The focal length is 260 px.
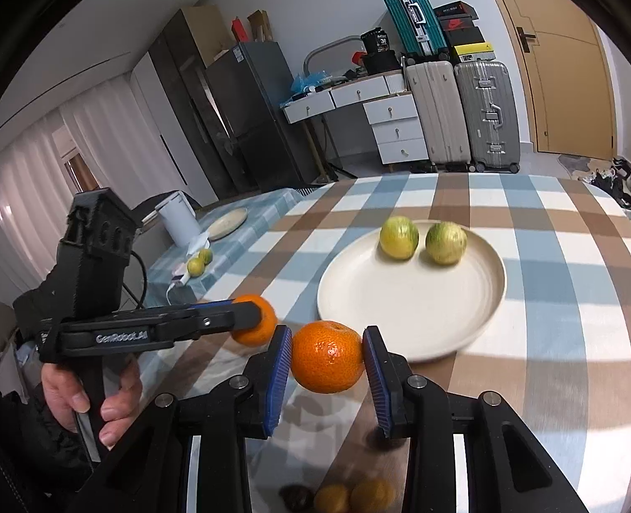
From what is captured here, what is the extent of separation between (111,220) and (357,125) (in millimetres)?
2301

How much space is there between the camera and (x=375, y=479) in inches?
4.51

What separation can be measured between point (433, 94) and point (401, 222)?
4.883ft

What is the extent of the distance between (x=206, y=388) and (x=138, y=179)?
349.2 cm

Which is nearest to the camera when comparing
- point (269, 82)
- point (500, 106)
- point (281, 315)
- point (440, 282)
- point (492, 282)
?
point (492, 282)

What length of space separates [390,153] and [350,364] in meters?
1.825

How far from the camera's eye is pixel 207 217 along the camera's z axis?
127.8 centimetres

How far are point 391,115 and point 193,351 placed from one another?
5.635ft

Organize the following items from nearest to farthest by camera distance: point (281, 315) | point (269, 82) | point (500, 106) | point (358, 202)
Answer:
point (281, 315)
point (358, 202)
point (500, 106)
point (269, 82)

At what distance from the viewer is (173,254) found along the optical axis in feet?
3.377

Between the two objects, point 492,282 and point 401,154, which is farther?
point 401,154

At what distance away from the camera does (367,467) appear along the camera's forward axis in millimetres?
135

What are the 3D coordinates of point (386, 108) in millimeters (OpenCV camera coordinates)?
(456, -995, 1449)

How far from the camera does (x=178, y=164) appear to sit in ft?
9.563

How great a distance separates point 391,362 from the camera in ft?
0.288

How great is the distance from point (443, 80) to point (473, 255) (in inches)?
59.29

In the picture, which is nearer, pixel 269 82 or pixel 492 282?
pixel 492 282

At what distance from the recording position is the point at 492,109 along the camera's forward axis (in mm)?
1064

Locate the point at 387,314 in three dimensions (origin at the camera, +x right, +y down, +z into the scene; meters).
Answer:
(0.073, 0.058, 0.247)

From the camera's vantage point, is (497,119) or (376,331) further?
(497,119)

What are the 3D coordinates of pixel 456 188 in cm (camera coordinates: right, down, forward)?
(25.5, -12.7, 40.3)

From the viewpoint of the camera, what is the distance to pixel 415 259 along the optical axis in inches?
11.53

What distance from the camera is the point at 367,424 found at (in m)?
0.165
